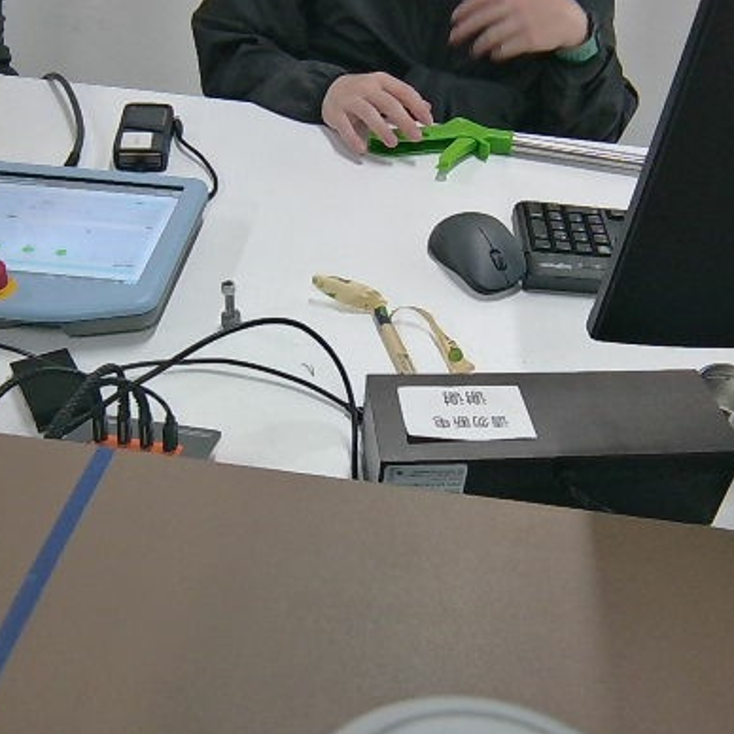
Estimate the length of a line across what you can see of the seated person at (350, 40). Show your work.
Physical size ≈ 52.2 cm
Edges: (193, 40), (615, 40)
Size in the image = 615 − 193 = 422 px
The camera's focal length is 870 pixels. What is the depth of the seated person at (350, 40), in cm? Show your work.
Depth = focal length × physical size ÷ size in the image = 870 × 52.2 ÷ 422 = 107.6 cm
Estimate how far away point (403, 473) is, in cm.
51.4
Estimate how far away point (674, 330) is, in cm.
49.4
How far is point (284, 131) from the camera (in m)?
0.992
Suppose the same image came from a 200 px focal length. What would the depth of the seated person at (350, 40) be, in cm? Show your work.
Depth = focal length × physical size ÷ size in the image = 200 × 52.2 ÷ 422 = 24.7 cm
